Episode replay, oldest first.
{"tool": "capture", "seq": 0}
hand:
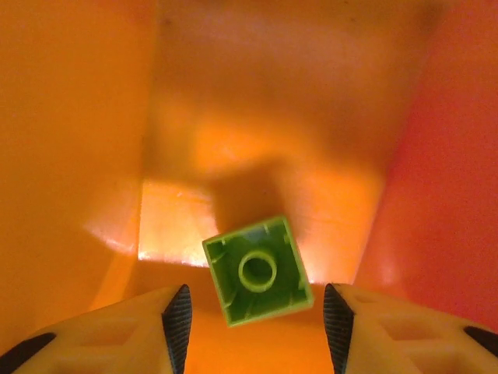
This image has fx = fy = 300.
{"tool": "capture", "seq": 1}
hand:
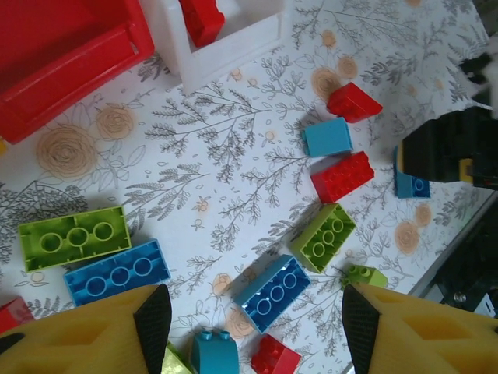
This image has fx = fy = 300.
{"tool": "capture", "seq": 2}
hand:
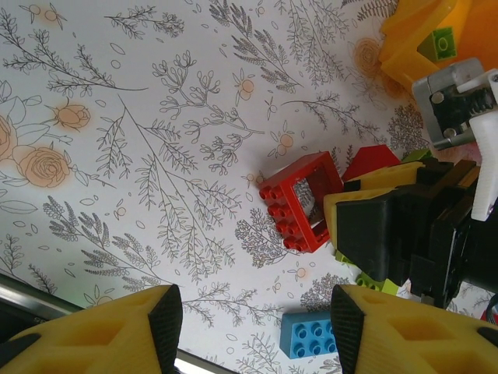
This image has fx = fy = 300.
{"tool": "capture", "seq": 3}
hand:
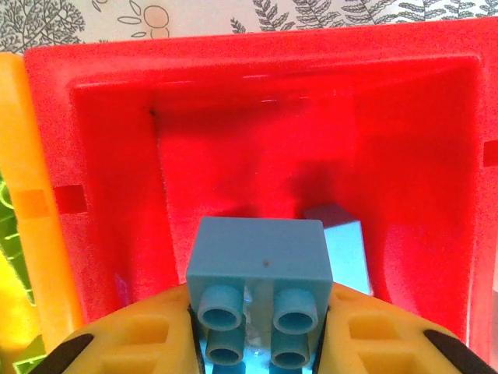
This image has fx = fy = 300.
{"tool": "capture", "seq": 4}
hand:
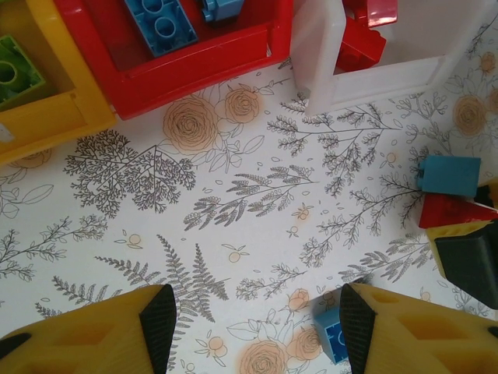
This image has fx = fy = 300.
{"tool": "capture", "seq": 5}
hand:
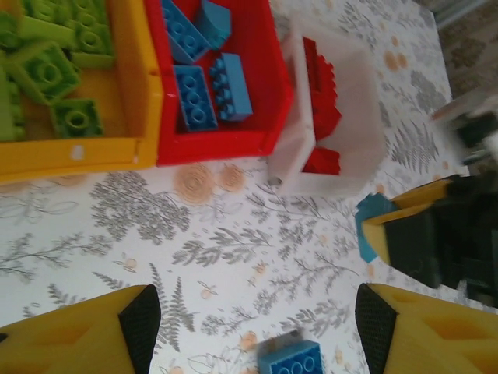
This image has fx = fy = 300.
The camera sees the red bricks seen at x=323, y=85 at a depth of 33 cm.
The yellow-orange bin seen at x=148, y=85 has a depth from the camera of 21 cm.
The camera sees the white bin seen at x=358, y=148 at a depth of 37 cm.
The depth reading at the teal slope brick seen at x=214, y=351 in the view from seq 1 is 23 cm.
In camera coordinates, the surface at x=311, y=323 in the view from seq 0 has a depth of 14 cm.
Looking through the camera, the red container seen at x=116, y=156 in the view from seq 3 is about 10 cm away.
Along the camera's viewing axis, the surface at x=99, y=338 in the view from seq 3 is 6 cm out.
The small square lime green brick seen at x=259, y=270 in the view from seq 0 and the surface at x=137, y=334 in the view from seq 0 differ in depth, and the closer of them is the surface at x=137, y=334 in the view from seq 0.
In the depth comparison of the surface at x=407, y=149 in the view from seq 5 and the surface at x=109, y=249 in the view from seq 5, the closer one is the surface at x=109, y=249 in the view from seq 5.
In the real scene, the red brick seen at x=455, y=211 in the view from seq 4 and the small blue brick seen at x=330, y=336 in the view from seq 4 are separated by 15 cm, point to point.
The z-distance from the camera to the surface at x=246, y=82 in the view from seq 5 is 31 cm.
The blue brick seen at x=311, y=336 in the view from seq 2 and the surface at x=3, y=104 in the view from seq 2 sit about 29 cm from each other.
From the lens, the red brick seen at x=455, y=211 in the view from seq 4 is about 26 cm away.
